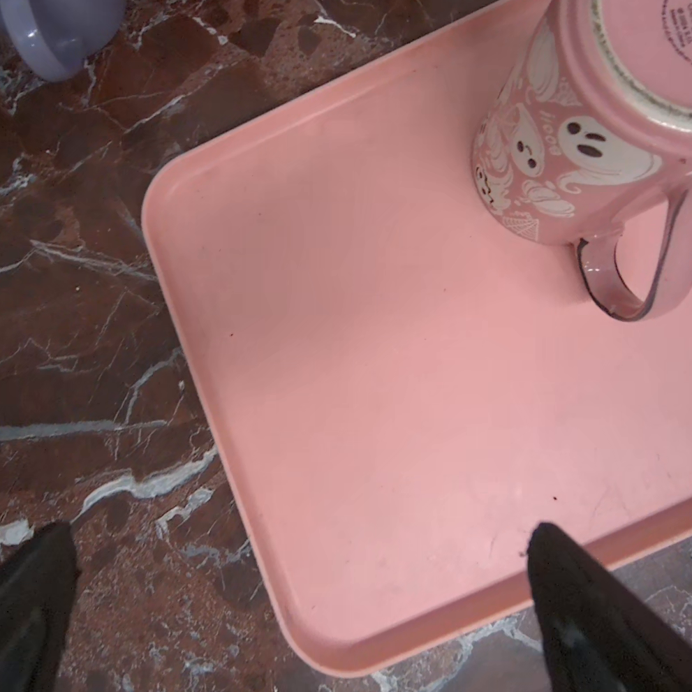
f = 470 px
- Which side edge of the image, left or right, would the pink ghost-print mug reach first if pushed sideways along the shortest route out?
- Right
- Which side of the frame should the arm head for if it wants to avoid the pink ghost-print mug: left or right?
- Left
